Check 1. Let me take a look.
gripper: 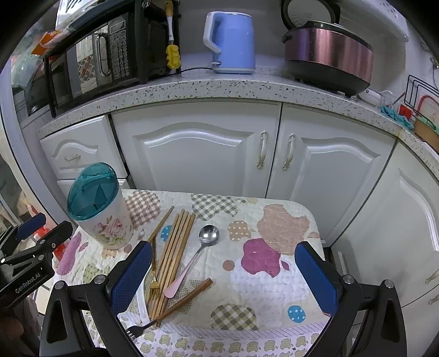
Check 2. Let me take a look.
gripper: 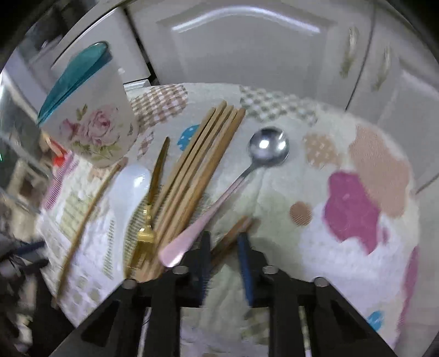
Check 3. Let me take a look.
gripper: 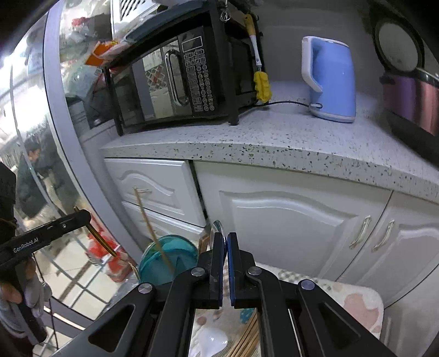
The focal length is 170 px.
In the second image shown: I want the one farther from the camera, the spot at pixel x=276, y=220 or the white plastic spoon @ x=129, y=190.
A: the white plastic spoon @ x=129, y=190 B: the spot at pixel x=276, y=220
A
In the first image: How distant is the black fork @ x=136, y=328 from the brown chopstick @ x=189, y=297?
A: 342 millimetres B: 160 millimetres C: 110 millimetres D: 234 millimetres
C
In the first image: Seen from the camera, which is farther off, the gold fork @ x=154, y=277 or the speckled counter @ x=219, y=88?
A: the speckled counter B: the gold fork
A
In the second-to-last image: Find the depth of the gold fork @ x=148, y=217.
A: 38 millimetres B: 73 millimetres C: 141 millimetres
C
